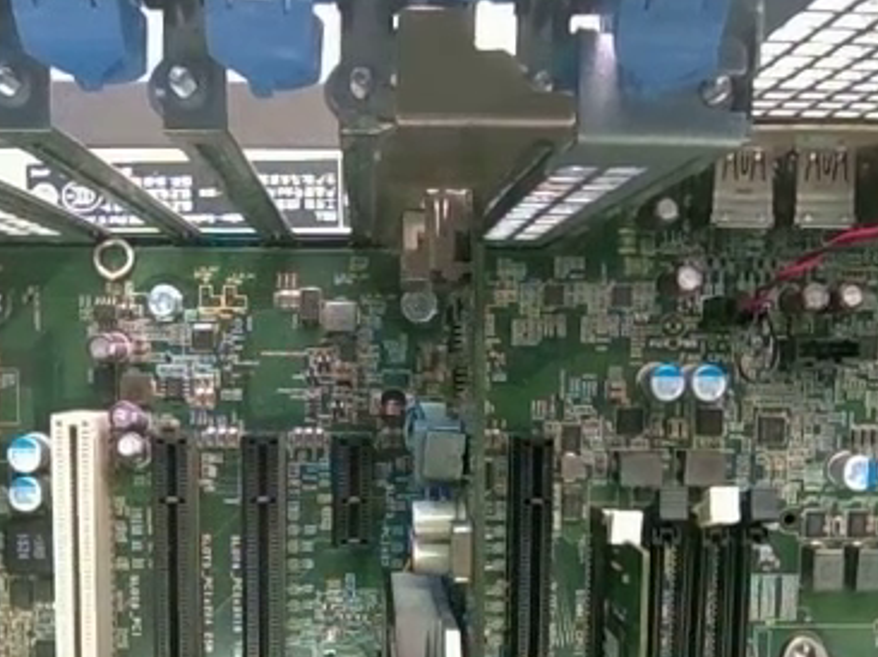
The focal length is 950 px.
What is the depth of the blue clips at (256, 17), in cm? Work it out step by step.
Physical size ≈ 1.1 cm
Edges: (205, 17), (317, 17)
Size in pixels = 317 - 205 = 112 px
Depth = focal length · physical size / size in pixels = 950 · 1.1 / 112 = 9.3 cm
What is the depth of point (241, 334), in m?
0.217
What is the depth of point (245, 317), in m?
0.217
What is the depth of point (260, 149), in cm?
12.2
